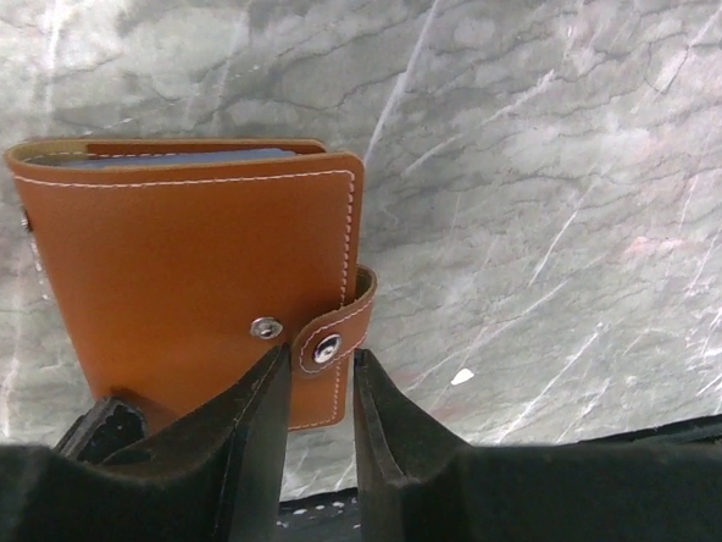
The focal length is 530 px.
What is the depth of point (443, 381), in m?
0.216
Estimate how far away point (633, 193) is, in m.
0.172
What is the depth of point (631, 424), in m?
0.277
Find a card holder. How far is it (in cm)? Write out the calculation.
Location: (199, 250)
Opposite edges: (51, 283), (375, 283)
Apparent size = 375 − 51 = 324 px
Physical size ≈ 8.6 cm
Distance from the camera = focal length × physical size / apparent size = 530 × 8.6 / 324 = 14.1 cm
